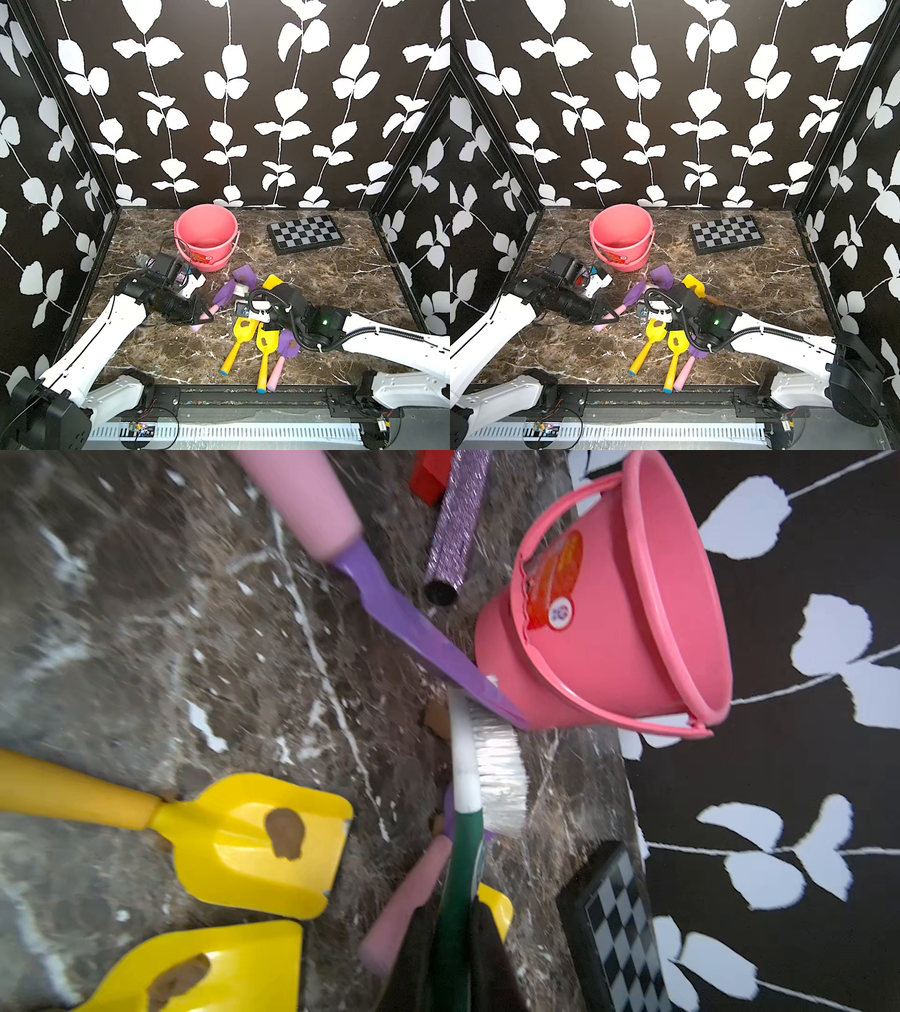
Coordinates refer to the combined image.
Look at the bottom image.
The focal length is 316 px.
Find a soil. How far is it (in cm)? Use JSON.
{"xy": [284, 833], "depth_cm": 19.5}
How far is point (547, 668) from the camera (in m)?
0.26
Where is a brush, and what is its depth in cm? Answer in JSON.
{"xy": [499, 771], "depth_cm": 12.1}
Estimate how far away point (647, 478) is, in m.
0.26
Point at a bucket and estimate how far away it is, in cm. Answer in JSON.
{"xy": [598, 645], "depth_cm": 23.5}
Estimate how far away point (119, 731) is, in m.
0.17
